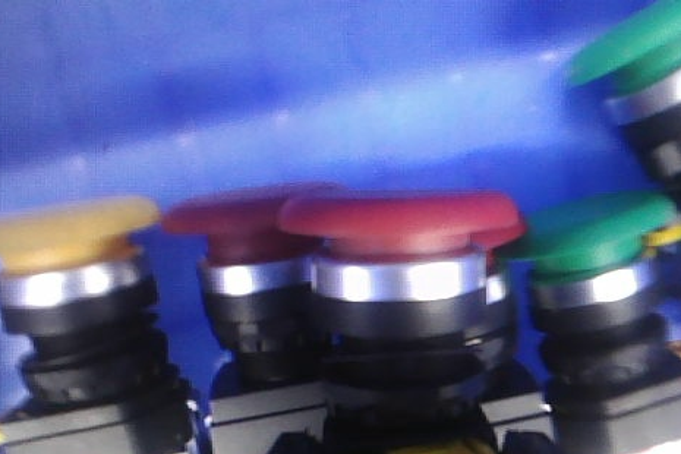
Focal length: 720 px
To reach the red button seen at 422,223, which way would the yellow cap seen at 82,233 need to slide across the image, right or left?
right
Assuming the yellow cap seen at 82,233 stays put, should the green button seen at 672,32 be carried down or up in the picture to reach it?
down
Horizontally in the photo, is the path from the green button seen at 672,32 to the yellow cap seen at 82,233 to the right or to the left?
left
Down or up in the picture: which way must the red button seen at 422,223 go to end up at the green button seen at 672,32?
up
